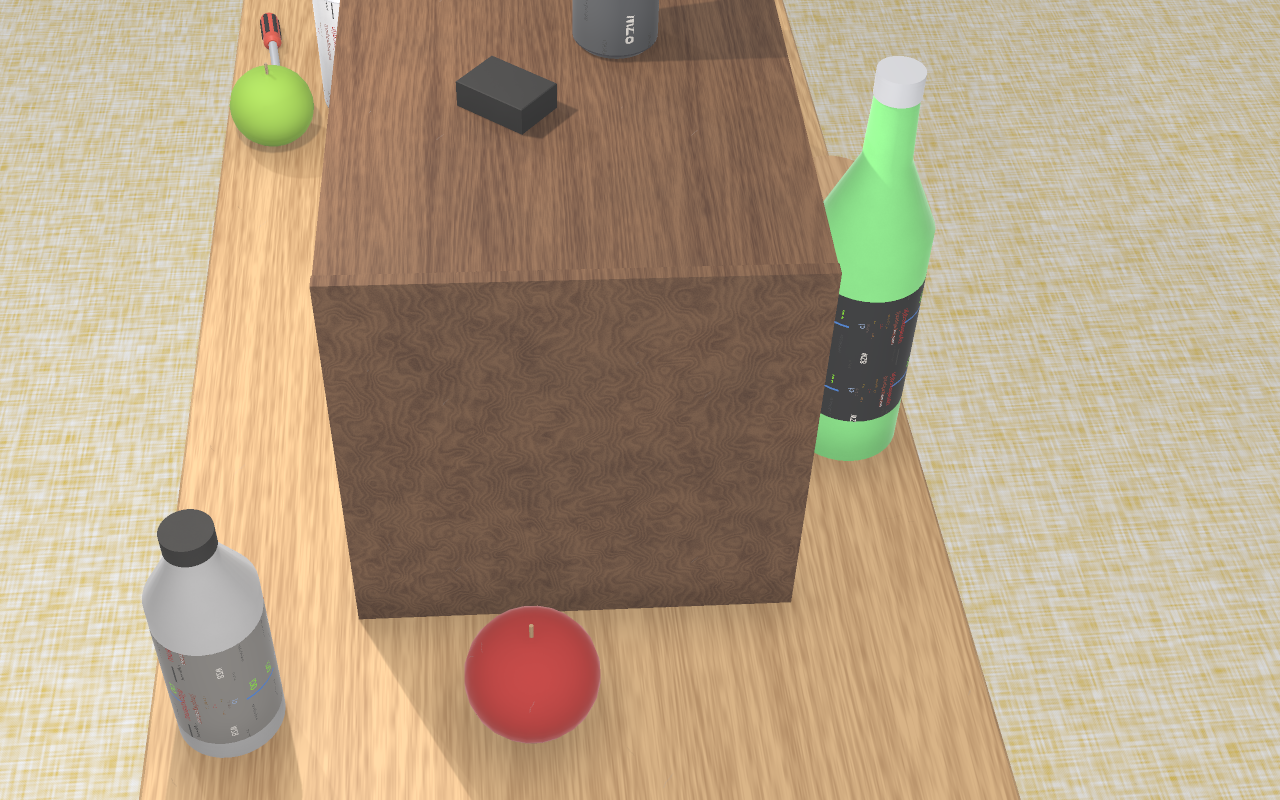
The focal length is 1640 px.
Question: Find the real distance, not the image one, between the bottle at (877, 270) and the screwdriver at (271, 35).
Options: 70.9cm | 103.5cm
Answer: 70.9cm

Question: Depth estimate for the block at (506, 94), please.
Options: 204.6cm | 94.8cm
Answer: 94.8cm

Question: Work out how far the screwdriver at (271, 35) is from the camera's viewpoint.
Options: 149.1cm | 84.0cm | 26.7cm | 47.3cm
Answer: 149.1cm

Question: What's the depth of the bottle at (877, 270) in this frame?
Options: 103.7cm | 189.9cm
Answer: 103.7cm

Question: At what distance from the camera does point (1169, 639) appear?
Options: 104.6cm | 191.5cm | 350.6cm
Answer: 191.5cm

Question: What depth would a depth sensor at the camera report for point (589, 597)?
Options: 105.3cm | 56.7cm
Answer: 105.3cm

Question: Estimate depth: point (678, 563).
Options: 30.7cm | 103.5cm | 190.0cm | 56.3cm
Answer: 103.5cm

